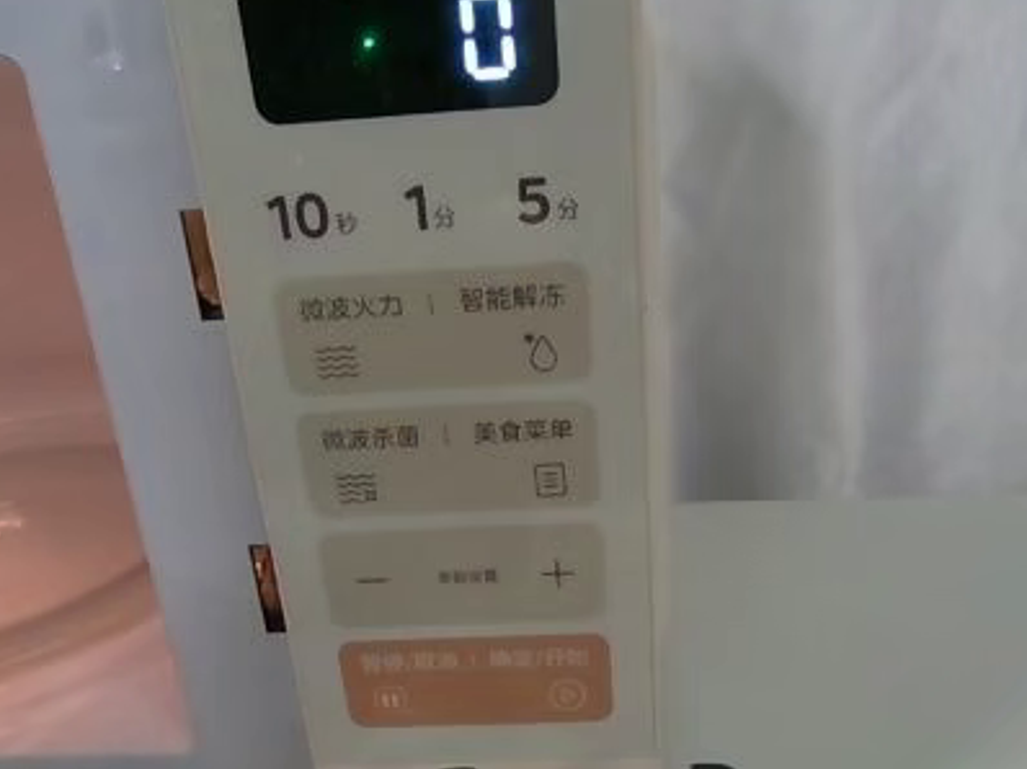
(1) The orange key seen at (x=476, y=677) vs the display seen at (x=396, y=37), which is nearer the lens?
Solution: The display, by the look of it.
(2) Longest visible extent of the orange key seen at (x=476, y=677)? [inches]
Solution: Roughly 2.3 in.
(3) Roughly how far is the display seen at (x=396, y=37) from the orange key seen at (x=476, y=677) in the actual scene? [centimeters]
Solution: roughly 12.9 cm
